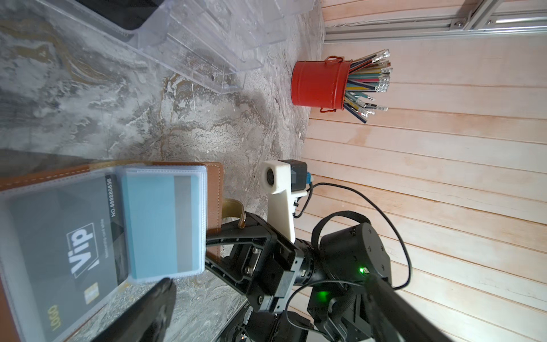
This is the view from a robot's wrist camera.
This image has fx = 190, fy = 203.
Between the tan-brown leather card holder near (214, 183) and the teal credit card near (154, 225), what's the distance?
5.5 cm

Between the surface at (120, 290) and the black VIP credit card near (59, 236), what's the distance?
6.4 cm

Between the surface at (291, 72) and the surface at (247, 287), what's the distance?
39.2 cm

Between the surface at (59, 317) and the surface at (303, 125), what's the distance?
57.3 cm

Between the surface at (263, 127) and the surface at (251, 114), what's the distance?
5.0 cm

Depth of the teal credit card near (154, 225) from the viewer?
14.4 cm

